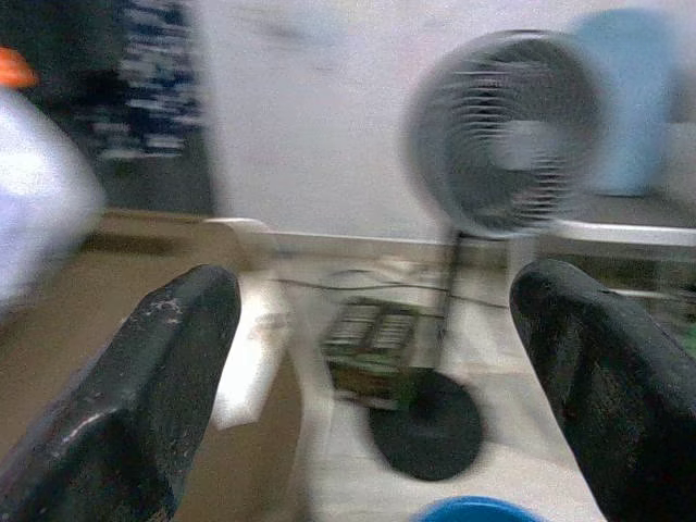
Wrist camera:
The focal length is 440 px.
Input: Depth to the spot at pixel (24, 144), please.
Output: 27.4 cm
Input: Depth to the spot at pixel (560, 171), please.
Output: 57.5 cm
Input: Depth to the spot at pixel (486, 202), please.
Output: 57.6 cm
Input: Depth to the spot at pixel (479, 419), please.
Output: 94.5 cm
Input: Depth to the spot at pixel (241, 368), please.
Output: 28.5 cm
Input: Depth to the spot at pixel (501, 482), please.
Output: 85.9 cm
